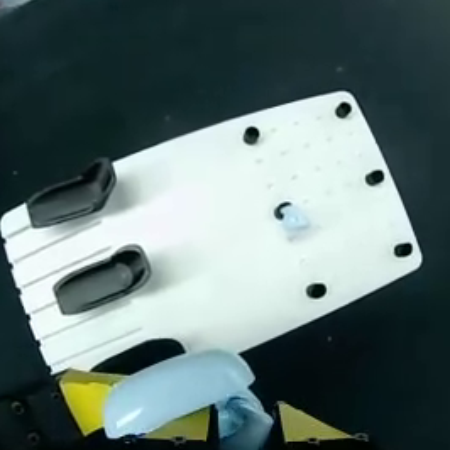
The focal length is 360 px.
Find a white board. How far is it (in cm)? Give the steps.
Position in the image: (197, 197)
Edge pixels: (170, 142), (248, 348)
Size in pixels = √((248 − 170)² + (348 − 142)²) = 220 px
True size ≈ 15.8 cm
Distance from the camera = focal length × true size ÷ size in pixels = 360 × 15.8 ÷ 220 = 25.9 cm
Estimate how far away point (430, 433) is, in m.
0.277
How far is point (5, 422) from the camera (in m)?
0.095
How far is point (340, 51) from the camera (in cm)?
27.6
